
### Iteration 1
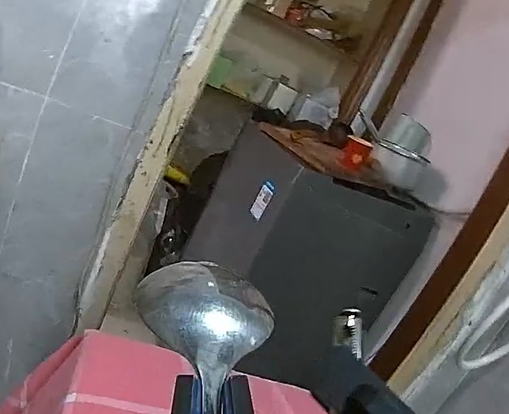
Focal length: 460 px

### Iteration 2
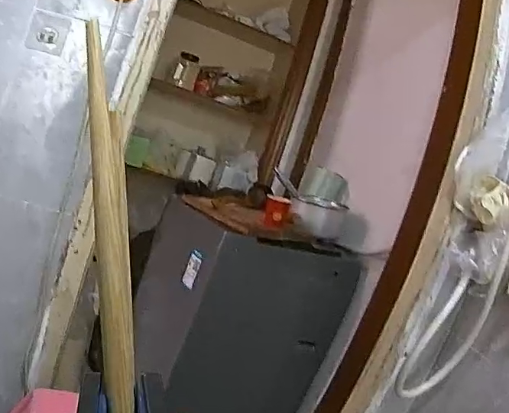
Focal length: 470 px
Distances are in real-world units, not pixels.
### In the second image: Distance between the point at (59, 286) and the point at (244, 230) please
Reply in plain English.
About 1.9 ft, straight-line.

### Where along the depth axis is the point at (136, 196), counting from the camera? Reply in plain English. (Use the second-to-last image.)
Its depth is about 2.3 ft.

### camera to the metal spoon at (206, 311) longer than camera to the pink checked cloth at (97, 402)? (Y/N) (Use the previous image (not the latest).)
N

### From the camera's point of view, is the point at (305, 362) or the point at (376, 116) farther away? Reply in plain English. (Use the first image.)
I'd go with the point at (376, 116).

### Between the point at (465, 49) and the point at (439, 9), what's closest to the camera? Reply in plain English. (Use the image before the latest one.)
I'd say the point at (465, 49).

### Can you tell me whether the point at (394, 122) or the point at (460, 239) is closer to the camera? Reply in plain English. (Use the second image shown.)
It looks like the point at (460, 239) is nearer.

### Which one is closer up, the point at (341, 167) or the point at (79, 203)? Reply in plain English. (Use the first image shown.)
That would be the point at (79, 203).

